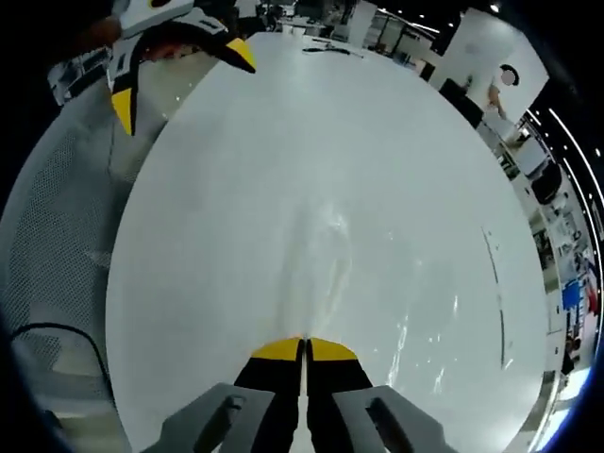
Operator: From the camera, how far is the surface at (207,223)?
Robot: 178 millimeters
Operator: From the camera, how far is the surface at (251,398)?
Robot: 48 millimeters
Operator: From the camera, how far is the surface at (220,234)?
Robot: 176 millimeters
Operator: From the camera, how far is the surface at (238,259)?
Robot: 170 millimeters
Operator: From the camera, how far is the surface at (279,360)?
Robot: 79 millimeters
